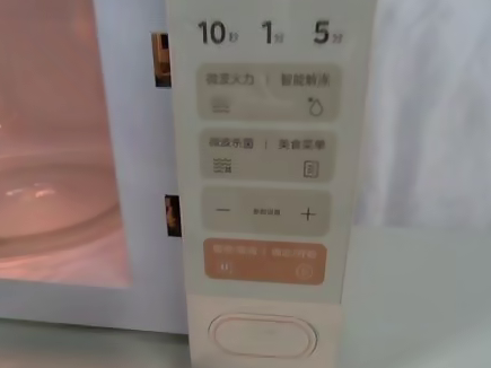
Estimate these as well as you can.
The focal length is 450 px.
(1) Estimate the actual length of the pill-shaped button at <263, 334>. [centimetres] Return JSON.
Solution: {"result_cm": 5.7}
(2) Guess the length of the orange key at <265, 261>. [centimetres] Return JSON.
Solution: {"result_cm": 5.9}
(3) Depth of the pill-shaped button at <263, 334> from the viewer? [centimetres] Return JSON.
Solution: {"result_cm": 23.7}
